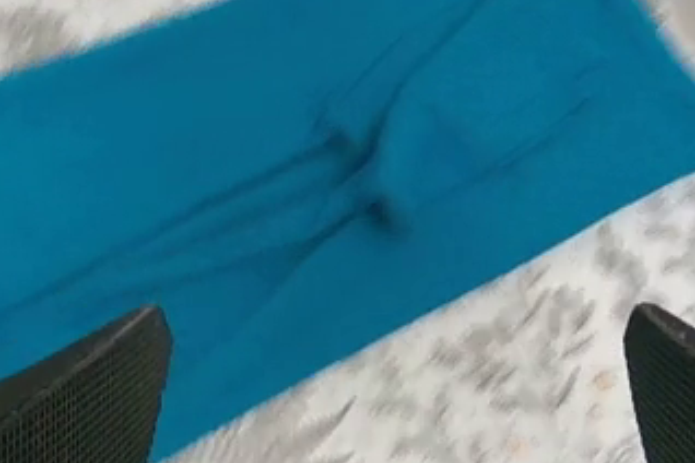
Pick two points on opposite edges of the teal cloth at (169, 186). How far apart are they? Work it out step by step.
Actual size ~ 20.3 cm
Edge pixels: (112, 41), (254, 403)
Size in the image = sqrt((254 - 112)**2 + (403 - 41)**2) = 389 px
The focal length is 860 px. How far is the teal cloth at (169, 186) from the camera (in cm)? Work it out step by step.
Distance from the camera = focal length * actual size / size in the image = 860 * 20.3 / 389 = 44.9 cm
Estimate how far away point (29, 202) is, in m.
0.418
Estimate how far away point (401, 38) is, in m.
0.502
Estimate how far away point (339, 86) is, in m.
0.481
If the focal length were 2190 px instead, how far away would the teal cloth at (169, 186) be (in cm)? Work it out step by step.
Distance from the camera = focal length * actual size / size in the image = 2190 * 20.3 / 389 = 114.3 cm
